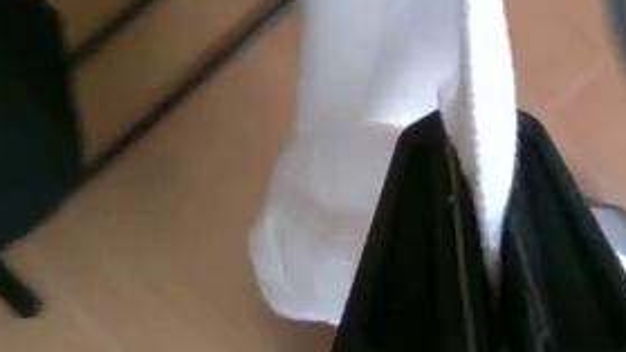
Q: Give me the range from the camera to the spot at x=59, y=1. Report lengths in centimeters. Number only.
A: 133.2
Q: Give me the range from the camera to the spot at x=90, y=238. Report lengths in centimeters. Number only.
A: 130.2
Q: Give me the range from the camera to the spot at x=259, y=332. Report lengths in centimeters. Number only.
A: 127.2
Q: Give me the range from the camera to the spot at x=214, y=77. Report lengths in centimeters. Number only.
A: 131.1
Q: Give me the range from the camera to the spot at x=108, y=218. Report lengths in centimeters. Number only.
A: 130.3
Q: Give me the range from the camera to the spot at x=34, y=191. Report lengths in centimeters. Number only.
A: 59.4
